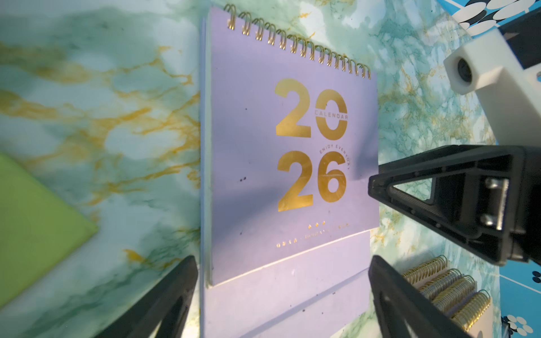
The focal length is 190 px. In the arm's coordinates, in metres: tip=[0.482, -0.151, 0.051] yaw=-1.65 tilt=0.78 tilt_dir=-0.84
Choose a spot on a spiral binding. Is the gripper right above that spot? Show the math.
Spiral binding: pixel (466, 316)
Where the gripper would land: (257, 249)
Gap right in the image ~ 0.226 m
Gap up in the image ~ -0.100 m
Image right, in the arm's axes = (cos(yaw), sin(yaw)) = (cos(-1.65), sin(-1.65)) = (-0.079, -0.997)
Image up, in the arm's axes = (-sin(yaw), cos(yaw)) = (0.997, -0.079)
Move = gap right * image right + gap up * image up = 0.226 * (-0.079, -0.997) + (-0.100) * (0.997, -0.079) = (-0.118, -0.217) m
Goal = tip + move = (0.482, -0.151) + (-0.118, -0.217) = (0.364, -0.368) m
Distance to move = sqrt((-0.118)**2 + (-0.217)**2) = 0.247 m
Lined up (within 0.02 m)? 0.247 >= 0.02, so no
